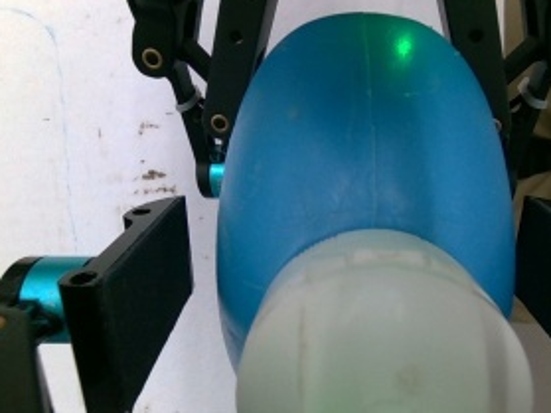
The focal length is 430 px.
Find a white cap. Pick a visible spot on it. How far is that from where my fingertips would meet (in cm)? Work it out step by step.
Where the fingertips would meet: at (350, 239), depth ≈ 11.4 cm
White cap: at (386, 364), depth ≈ 5.3 cm
Forward = object depth - fingertip depth = 5.3 - 11.4 = -6.1 cm
Right of the fingertips ≈ -0.1 cm
Down from the fingertips ≈ 1.1 cm
Total distance = √(forward² + right² + down²) = √((-6.1)² + (-0.1)² + 1.1²) = 6.2 cm
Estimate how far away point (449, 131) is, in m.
0.07
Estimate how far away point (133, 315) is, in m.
0.08
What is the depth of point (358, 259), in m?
0.06
